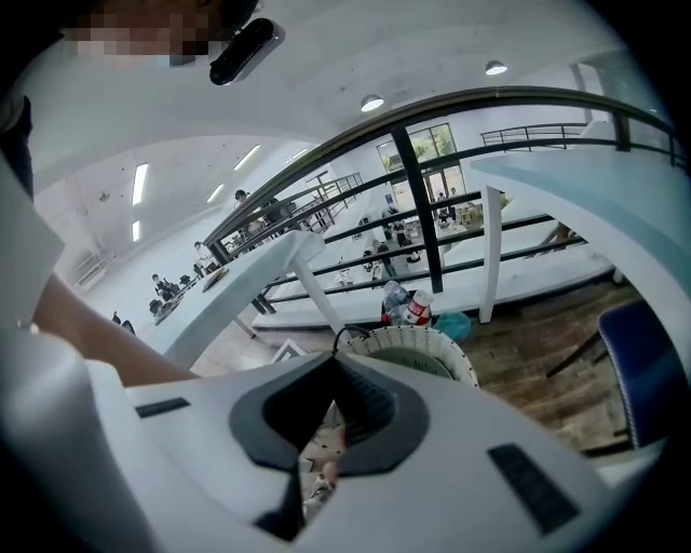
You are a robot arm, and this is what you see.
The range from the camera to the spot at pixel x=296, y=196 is 2.40 m.
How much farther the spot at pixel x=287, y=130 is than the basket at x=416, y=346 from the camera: 1.85 m.
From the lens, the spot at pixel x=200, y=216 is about 5.26 m away.
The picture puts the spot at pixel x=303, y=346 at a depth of 1.12 m.
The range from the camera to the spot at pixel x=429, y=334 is 0.42 m.
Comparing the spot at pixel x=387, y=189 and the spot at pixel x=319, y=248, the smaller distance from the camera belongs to the spot at pixel x=319, y=248.
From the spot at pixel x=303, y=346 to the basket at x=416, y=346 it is 0.87 m.
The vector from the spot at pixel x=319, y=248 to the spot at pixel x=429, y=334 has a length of 0.52 m.
